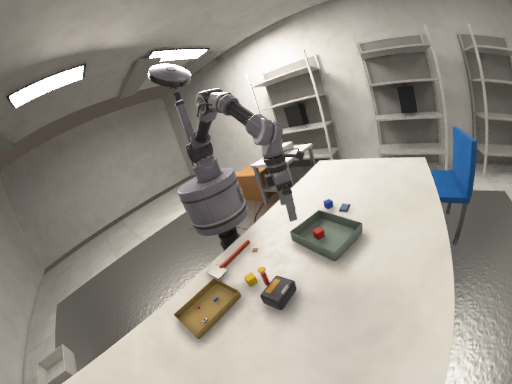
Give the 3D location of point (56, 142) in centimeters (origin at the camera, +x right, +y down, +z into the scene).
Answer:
(-561.1, -139.2, 336.7)

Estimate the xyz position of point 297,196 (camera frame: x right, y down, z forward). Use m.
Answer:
(0.235, 0.025, 1.097)

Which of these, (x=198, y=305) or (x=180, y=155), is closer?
(x=198, y=305)

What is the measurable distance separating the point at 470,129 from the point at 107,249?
6.820 meters

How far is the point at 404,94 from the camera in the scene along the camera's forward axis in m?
1.938

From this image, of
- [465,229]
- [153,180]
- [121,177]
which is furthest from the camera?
[153,180]

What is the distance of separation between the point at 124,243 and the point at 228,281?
11.612 feet

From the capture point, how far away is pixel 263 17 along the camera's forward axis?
243.5 centimetres

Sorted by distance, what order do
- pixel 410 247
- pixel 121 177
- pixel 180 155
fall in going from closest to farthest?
1. pixel 410 247
2. pixel 121 177
3. pixel 180 155

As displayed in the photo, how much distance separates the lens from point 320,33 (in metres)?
2.426

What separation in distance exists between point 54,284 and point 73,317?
1963 millimetres

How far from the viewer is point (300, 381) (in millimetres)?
274

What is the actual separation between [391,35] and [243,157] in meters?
4.200

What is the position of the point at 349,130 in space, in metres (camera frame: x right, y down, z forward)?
(1.624, -1.068, 3.046)

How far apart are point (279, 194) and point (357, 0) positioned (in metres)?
3.517

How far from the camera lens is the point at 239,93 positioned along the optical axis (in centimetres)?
404.3

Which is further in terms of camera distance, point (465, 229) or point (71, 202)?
point (71, 202)

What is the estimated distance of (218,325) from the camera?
476 mm

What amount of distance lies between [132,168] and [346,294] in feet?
21.285

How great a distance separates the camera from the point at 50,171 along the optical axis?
10.816ft

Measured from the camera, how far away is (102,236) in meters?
3.889

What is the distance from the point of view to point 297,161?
3999 mm

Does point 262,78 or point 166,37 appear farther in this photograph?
point 262,78
